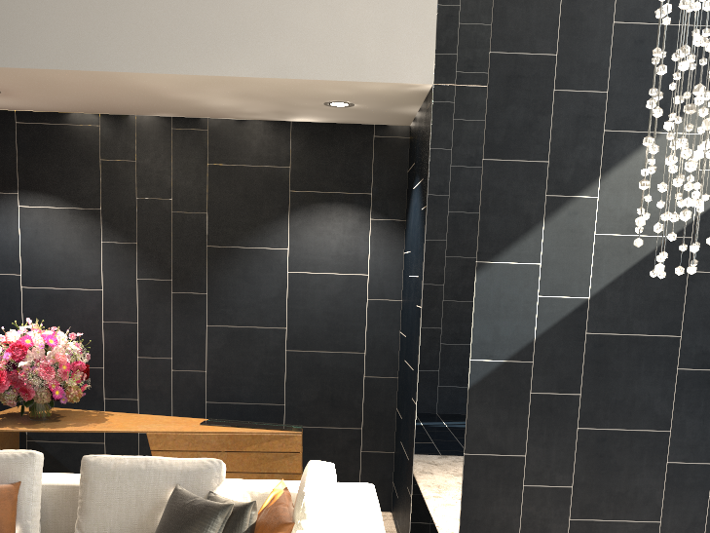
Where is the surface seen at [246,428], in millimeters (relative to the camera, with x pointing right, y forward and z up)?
(-712, 5431, -1053)

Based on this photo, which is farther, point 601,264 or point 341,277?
point 341,277

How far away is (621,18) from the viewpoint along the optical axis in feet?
16.1

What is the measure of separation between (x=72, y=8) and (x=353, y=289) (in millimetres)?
2517

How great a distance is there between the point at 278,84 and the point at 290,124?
114 cm

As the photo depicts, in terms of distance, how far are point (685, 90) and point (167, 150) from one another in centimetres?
335

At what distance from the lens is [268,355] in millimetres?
6125

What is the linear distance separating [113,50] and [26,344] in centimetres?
184

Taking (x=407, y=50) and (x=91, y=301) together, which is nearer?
(x=407, y=50)

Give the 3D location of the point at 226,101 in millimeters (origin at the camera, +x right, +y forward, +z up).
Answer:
(-808, 5547, 1005)

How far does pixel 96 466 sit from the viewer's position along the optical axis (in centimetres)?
394

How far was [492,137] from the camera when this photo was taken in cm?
489

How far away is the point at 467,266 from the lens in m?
4.88

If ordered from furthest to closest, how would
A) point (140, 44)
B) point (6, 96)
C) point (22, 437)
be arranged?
1. point (22, 437)
2. point (6, 96)
3. point (140, 44)

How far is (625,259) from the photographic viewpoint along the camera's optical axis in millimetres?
4905

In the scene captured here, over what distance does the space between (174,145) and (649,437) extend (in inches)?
146

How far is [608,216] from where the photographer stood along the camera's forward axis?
16.1 ft

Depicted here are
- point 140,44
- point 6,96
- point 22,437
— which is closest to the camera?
point 140,44

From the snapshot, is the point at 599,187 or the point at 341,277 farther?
the point at 341,277

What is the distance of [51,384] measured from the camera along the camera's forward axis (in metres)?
5.32

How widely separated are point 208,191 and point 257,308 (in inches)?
34.6

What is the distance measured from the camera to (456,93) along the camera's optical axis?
4.88 m

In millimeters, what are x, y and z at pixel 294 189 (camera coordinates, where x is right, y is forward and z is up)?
(-428, 6143, 526)
